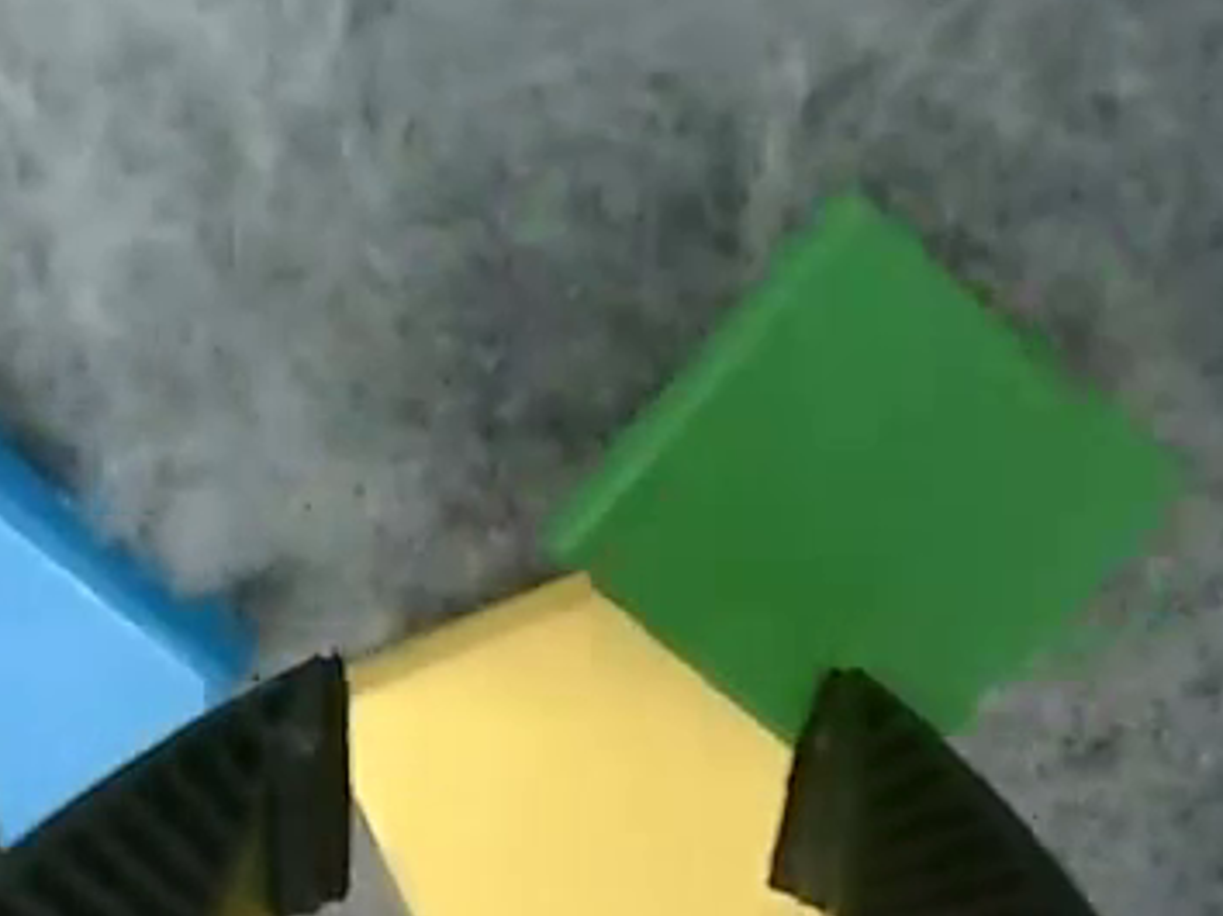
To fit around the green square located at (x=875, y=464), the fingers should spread 4cm.
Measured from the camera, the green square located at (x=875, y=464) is 13cm away.
